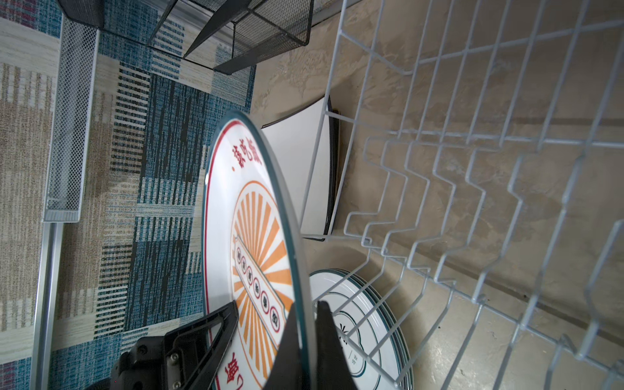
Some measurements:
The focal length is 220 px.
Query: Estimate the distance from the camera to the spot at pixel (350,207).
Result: 356 mm
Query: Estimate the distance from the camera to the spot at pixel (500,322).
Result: 213 mm
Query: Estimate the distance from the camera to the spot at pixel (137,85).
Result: 545 mm
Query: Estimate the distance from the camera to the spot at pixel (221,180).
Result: 188 mm
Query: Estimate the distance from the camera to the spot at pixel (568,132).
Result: 186 mm
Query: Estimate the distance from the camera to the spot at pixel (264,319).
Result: 142 mm
